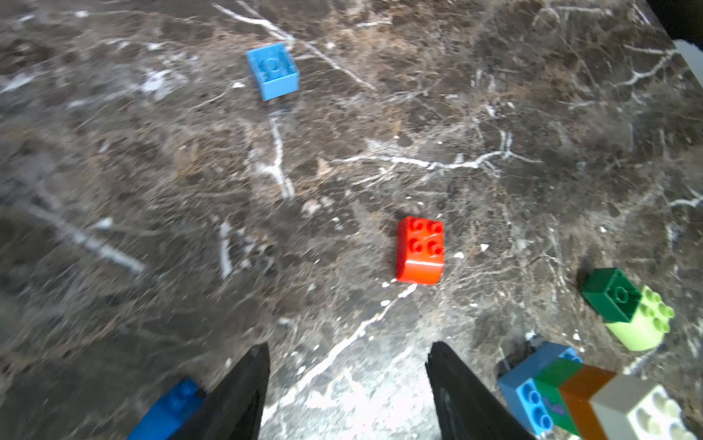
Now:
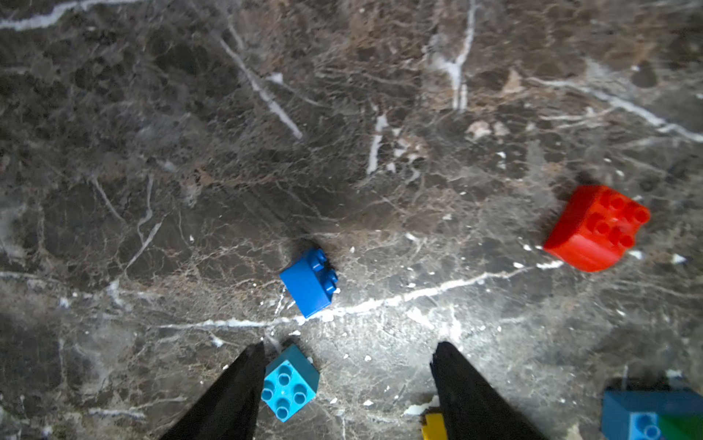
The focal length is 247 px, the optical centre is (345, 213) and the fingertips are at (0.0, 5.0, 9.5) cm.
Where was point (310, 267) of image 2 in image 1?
[166, 410]
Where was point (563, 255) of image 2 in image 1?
[412, 279]
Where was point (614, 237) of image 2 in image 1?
[430, 251]
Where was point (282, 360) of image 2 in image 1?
out of view
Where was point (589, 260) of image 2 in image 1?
[427, 274]
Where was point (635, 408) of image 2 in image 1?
[519, 382]
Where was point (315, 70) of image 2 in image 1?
[146, 204]
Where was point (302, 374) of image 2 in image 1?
out of view
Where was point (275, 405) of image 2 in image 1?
out of view
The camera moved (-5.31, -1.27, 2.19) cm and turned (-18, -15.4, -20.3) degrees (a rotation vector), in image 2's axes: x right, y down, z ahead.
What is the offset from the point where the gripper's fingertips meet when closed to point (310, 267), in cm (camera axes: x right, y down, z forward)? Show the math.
In image 1: (166, 410)
Lens distortion: small
Corrected for the turn = (166, 410) rotated by (18, 15.4, 20.3) degrees = (238, 247)
Disparity in x = 238 - 310 = -72 px
Pixels from centre = 238 - 345 = -107 px
Depth = (focal length * move right - pixels from centre * move ahead) / disparity = (247 * (-5.31) - (-107) * 2.19) / (-72) = (-1311.57 - (-234.33)) / (-72) = -1077.24 / (-72) = 15.0 cm
Right of the camera ≈ -2.1 cm
Down from the camera ≈ 3.1 cm
From the fingertips = (right, down, depth) - fingertips = (-2.1, 3.1, 15.0) - (0.0, 5.0, 9.5) = (-2.1, -1.9, 5.5) cm
Is that point where the fingertips would close? no
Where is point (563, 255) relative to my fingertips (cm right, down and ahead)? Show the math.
In image 1: (412, 279)
Lens distortion: small
Corrected for the turn = (412, 279) rotated by (18, 15.4, 20.3) degrees = (468, 236)
Disparity in x = 468 - 563 = -95 px
Pixels from centre = 468 - 345 = 123 px
Depth = (focal length * move right - pixels from centre * move ahead) / disparity = (247 * (-5.31) - 123 * 2.19) / (-95) = (-1311.57 - 269.37) / (-95) = -1580.94 / (-95) = 16.6 cm
Right of the camera = (x - centre x) * depth / focal length = (563 - 345) * 16.6 / 247 = 14.7 cm
Down from the camera = (y - centre y) * depth / focal length = (255 - 213) * 16.6 / 247 = 2.8 cm
From the fingertips = (right, down, depth) - fingertips = (14.7, 2.8, 16.6) - (0.0, 5.0, 9.5) = (14.7, -2.2, 7.1) cm
Is that point where the fingertips would close? no
